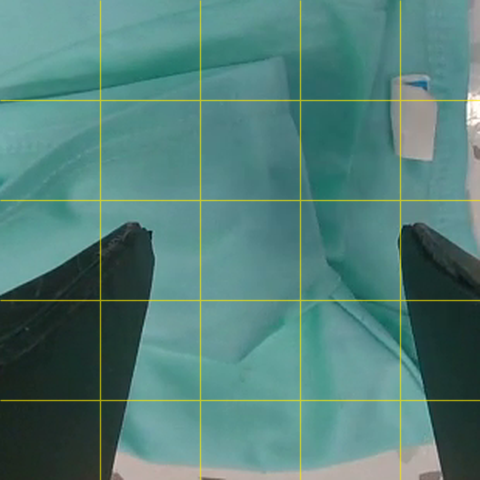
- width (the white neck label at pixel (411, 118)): 0.016 metres
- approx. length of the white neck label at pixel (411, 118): 0.029 metres
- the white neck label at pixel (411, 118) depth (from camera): 0.205 metres
